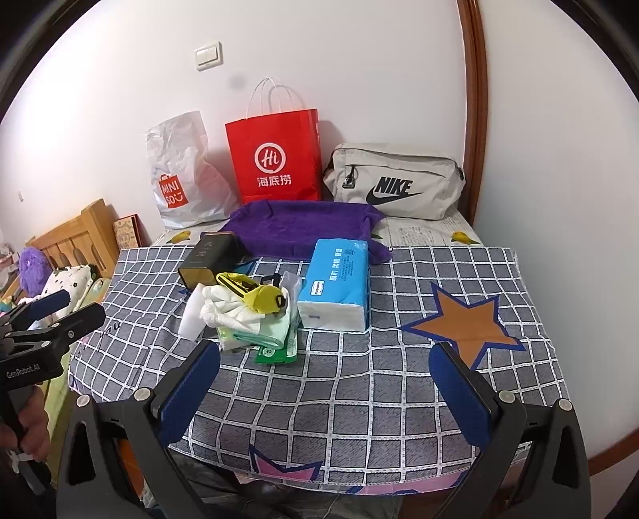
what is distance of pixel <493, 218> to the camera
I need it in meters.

~0.604 meters

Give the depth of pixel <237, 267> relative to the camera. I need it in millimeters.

~473 millimeters

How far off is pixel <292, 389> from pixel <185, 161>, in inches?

~22.9 inches

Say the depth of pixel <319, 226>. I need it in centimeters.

~57.4 centimeters

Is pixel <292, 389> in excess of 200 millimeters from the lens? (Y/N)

Y

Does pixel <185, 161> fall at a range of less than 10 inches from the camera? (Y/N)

N

